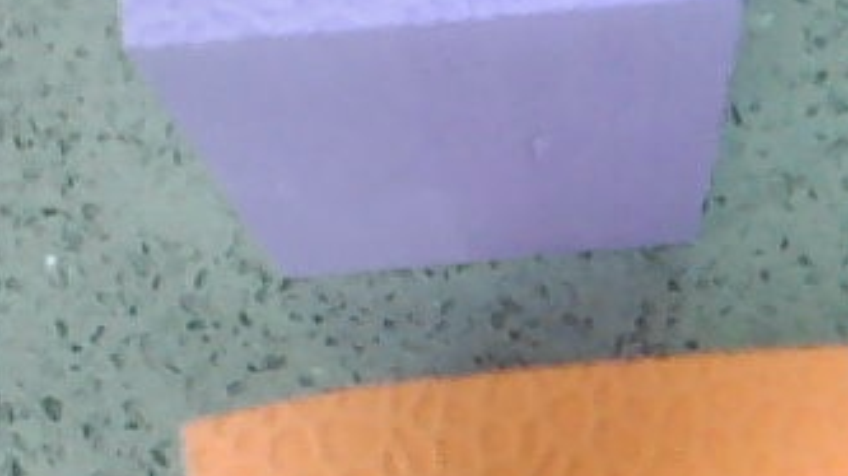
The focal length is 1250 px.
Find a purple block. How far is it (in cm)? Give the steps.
Position in the image: (426, 59)
Opposite edges: (138, 66), (732, 66)
Size in pixels = 732 - 138 = 594 px
True size ≈ 6.0 cm
Depth = focal length · true size / size in pixels = 1250 · 6.0 / 594 = 12.6 cm
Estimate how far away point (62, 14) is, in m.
0.192
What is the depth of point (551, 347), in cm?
17.4
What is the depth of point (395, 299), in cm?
17.7
